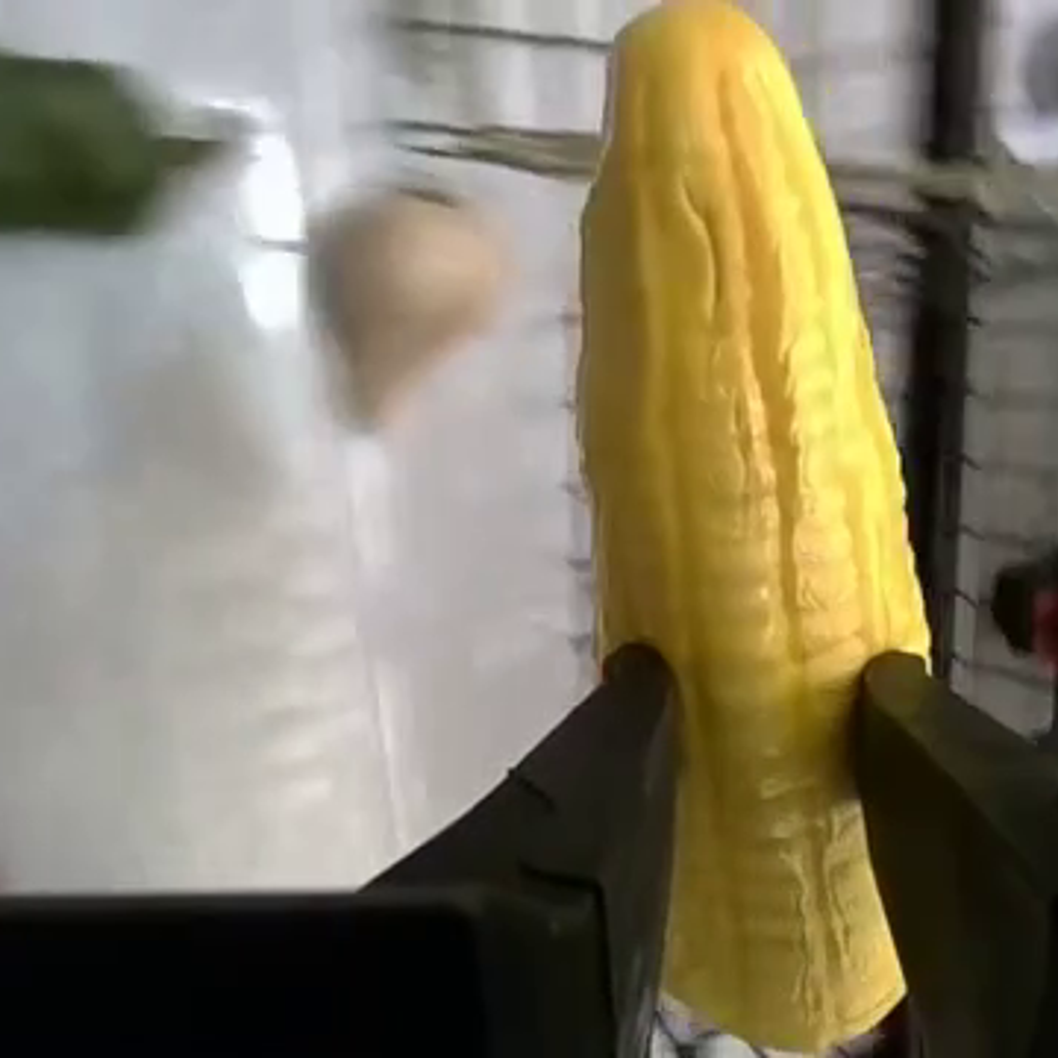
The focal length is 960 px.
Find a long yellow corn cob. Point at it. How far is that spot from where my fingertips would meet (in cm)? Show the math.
Where the fingertips would meet: pixel (759, 695), depth: about 10.9 cm
Long yellow corn cob: pixel (736, 442), depth: about 9.7 cm
Forward = object depth - fingertip depth = 9.7 - 10.9 = -1.2 cm
Right of the fingertips: about -0.3 cm
Down from the fingertips: about -2.8 cm
Straight-line distance = sqrt(forward^2 + right^2 + down^2) = sqrt((-1.2)^2 + (-0.3)^2 + (-2.8)^2) = 3.1 cm
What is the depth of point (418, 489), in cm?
31.2
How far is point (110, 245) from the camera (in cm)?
25.3
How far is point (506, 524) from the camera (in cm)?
33.0
